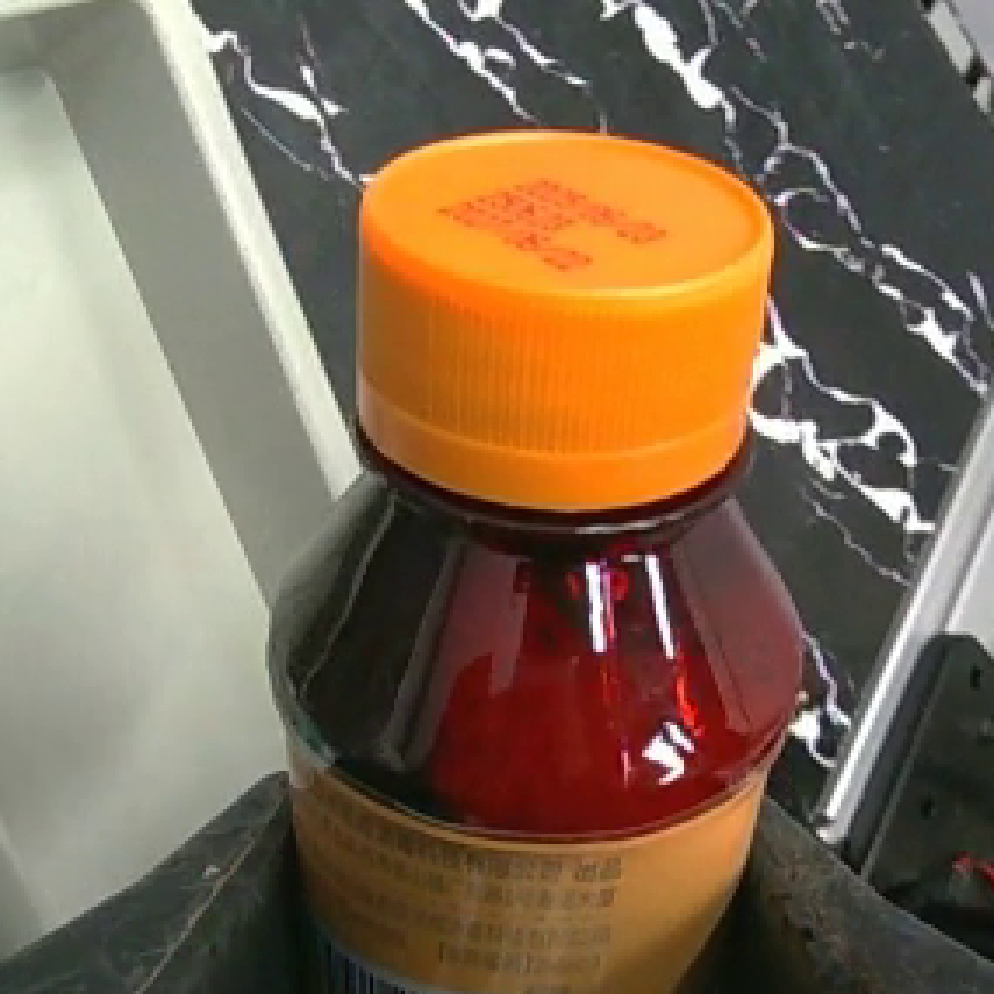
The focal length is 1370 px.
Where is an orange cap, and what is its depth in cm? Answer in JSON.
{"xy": [563, 287], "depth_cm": 8.3}
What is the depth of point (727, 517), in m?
0.104
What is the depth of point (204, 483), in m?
0.229
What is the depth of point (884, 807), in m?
0.353
